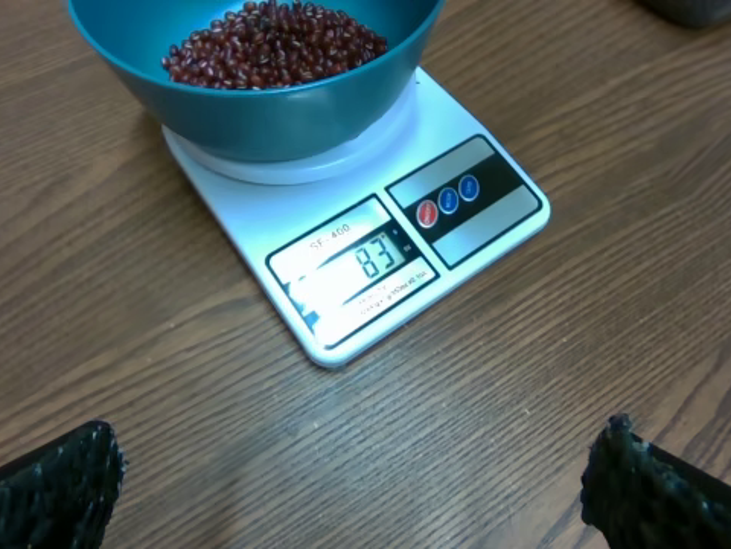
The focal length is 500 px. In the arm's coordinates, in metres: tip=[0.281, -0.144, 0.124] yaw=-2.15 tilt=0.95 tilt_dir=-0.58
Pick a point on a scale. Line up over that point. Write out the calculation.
Scale: pixel (366, 226)
Where the gripper would land: (356, 500)
Offset right in the image ≈ 0.003 m
Offset up in the image ≈ 0.125 m
Image right, in the arm's axes = (cos(yaw), sin(yaw)) = (cos(-2.15), sin(-2.15)) = (-0.547, -0.837)
Image up, in the arm's axes = (-sin(yaw), cos(yaw)) = (0.837, -0.547)
Move = offset right * image right + offset up * image up = 0.003 * (-0.547, -0.837) + 0.125 * (0.837, -0.547) = (0.103, -0.071) m
Target = tip + move = (0.281, -0.144) + (0.103, -0.071) = (0.384, -0.215) m
Distance to move = sqrt(0.103^2 + (-0.071)^2) = 0.125 m
Lined up to begin with (within 0.02 m)? 0.125 >= 0.02, so no
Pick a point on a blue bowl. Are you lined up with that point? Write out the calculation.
Blue bowl: pixel (250, 124)
Where the gripper would land: (356, 500)
Offset right in the image ≈ -0.043 m
Offset up in the image ≈ 0.128 m
Image right, in the arm's axes = (cos(yaw), sin(yaw)) = (cos(-2.15), sin(-2.15)) = (-0.547, -0.837)
Image up, in the arm's axes = (-sin(yaw), cos(yaw)) = (0.837, -0.547)
Move = offset right * image right + offset up * image up = -0.043 * (-0.547, -0.837) + 0.128 * (0.837, -0.547) = (0.131, -0.034) m
Target = tip + move = (0.281, -0.144) + (0.131, -0.034) = (0.412, -0.178) m
Distance to move = sqrt(0.131^2 + (-0.034)^2) = 0.135 m
Lined up (within 0.02 m)? 0.135 >= 0.02, so no
